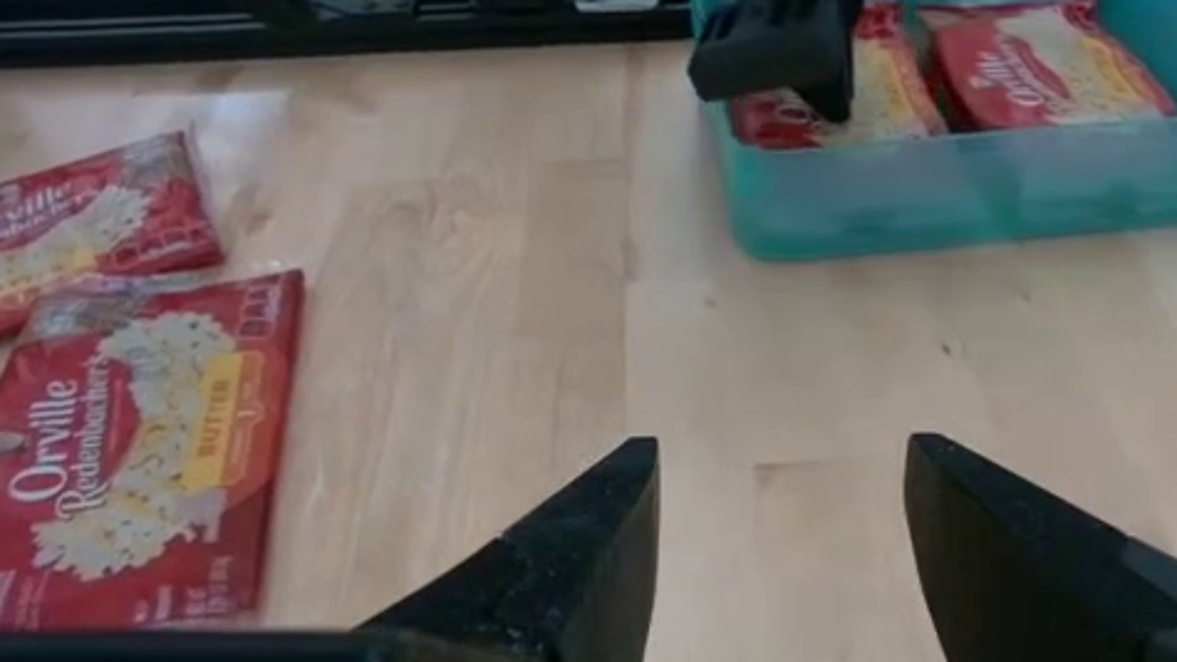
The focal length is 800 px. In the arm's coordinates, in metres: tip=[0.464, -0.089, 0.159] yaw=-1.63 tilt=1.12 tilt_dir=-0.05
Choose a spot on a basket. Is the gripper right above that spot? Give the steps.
Basket: at (1024, 162)
Spot straight below the gripper: below the picture
Gap right in the picture ≈ 0.122 m
Gap up in the picture ≈ 0.222 m
Picture right, in the arm's axes = (cos(yaw), sin(yaw)) = (cos(-1.63), sin(-1.63)) = (-0.059, -0.998)
Picture up, in the arm's axes = (-sin(yaw), cos(yaw)) = (0.998, -0.059)
Move = gap right × picture right + gap up × picture up = 0.122 × (-0.059, -0.998) + 0.222 × (0.998, -0.059) = (0.214, -0.135) m
Target = tip + move = (0.464, -0.089) + (0.214, -0.135) = (0.678, -0.224) m
Length of the move = √(0.214² + (-0.135)²) = 0.253 m
Lined up (within 0.02 m)? 0.253 ≥ 0.02, so no
